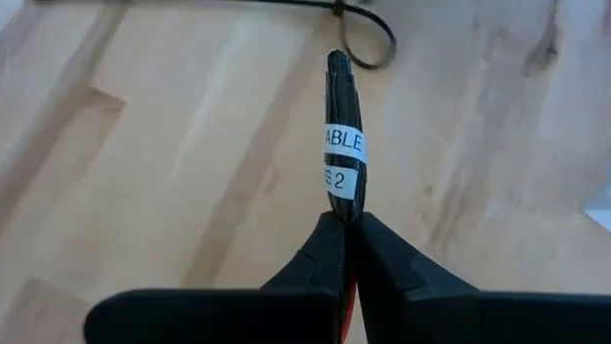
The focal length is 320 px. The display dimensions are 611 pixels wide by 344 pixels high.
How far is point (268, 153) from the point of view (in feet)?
0.580

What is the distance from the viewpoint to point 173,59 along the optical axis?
18.5 centimetres

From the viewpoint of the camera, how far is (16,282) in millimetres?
158

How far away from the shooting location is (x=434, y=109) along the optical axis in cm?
18.6

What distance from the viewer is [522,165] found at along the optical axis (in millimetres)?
182

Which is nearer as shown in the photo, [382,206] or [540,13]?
[382,206]

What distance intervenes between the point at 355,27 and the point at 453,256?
144 mm

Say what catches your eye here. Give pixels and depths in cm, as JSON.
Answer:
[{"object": "looped black ziptie", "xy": [370, 42], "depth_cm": 19.3}]

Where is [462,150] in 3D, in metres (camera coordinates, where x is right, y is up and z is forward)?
(0.090, 0.012, 0.182)

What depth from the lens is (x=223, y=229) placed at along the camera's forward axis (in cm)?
16.8

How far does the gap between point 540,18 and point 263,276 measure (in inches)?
9.14

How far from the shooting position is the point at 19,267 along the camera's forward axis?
6.28 inches

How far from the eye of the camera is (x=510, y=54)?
195 millimetres

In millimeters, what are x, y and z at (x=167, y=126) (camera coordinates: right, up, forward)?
(-76, 25, 177)

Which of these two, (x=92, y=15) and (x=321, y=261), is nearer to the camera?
(x=321, y=261)

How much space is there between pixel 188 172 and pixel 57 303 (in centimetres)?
8.9

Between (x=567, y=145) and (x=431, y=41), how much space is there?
10.1cm
